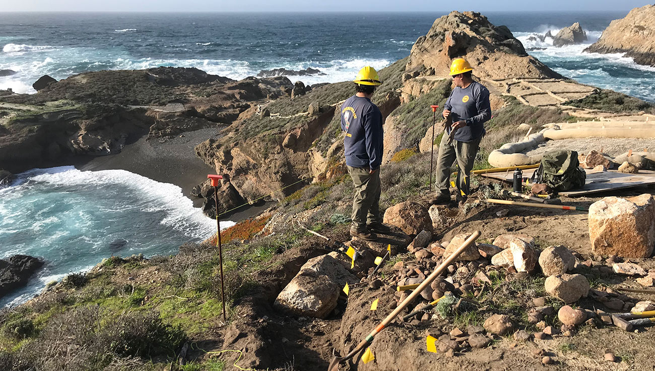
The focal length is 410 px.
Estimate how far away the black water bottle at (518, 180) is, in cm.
603.1
